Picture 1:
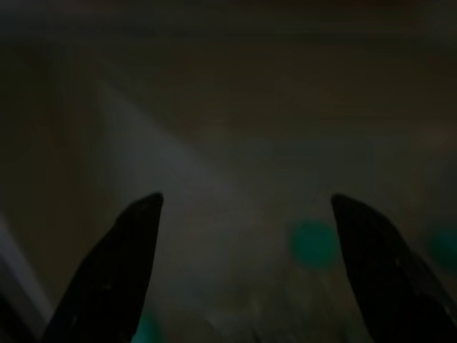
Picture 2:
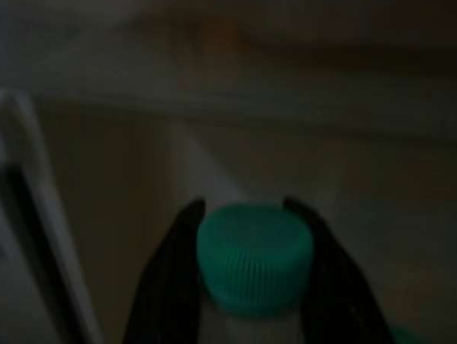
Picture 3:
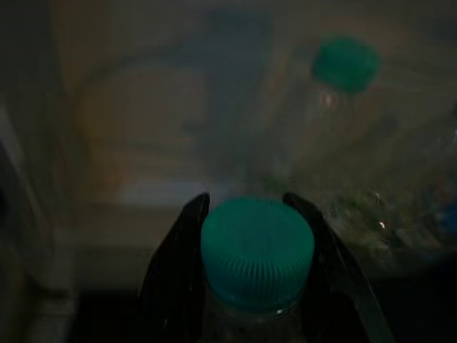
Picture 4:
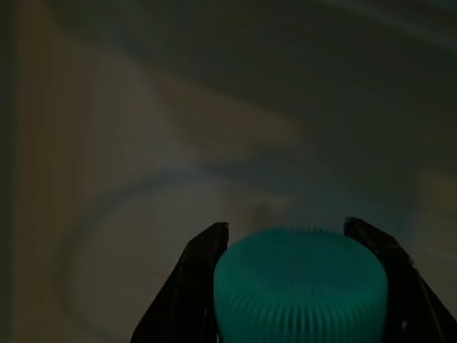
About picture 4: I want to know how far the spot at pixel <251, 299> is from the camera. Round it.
3 inches
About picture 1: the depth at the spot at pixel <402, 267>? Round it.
3 inches
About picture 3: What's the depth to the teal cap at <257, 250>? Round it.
3 inches
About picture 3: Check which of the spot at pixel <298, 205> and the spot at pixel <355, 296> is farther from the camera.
the spot at pixel <298, 205>
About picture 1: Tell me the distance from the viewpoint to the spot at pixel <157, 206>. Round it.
4 inches
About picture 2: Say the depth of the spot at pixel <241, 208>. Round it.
3 inches
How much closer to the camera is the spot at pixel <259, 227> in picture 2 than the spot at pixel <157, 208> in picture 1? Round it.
1 inch
